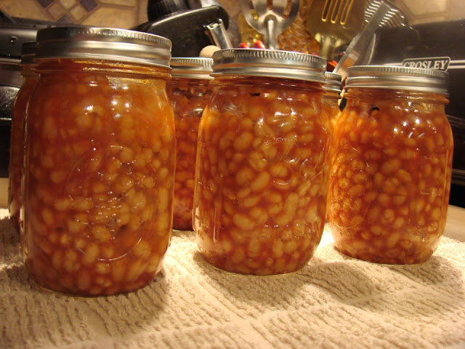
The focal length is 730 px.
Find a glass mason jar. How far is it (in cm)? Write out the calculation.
Location: (99, 160)
Opposite edges: (92, 295), (105, 29)
Apparent size = √((105 - 92)² + (295 - 29)²) = 266 px
Real size ≈ 13.8 cm
Distance from the camera = focal length · real size / apparent size = 730 · 13.8 / 266 = 37.9 cm
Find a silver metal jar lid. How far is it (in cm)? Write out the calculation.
Location: (102, 45)
Opposite edges: (37, 41), (169, 49)
Apparent size = √((169 - 37)² + (49 - 41)²) = 132 px
Real size ≈ 6.7 cm
Distance from the camera = focal length · real size / apparent size = 730 · 6.7 / 132 = 37.1 cm
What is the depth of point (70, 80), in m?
0.37
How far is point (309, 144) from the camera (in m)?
0.42
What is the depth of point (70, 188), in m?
0.37
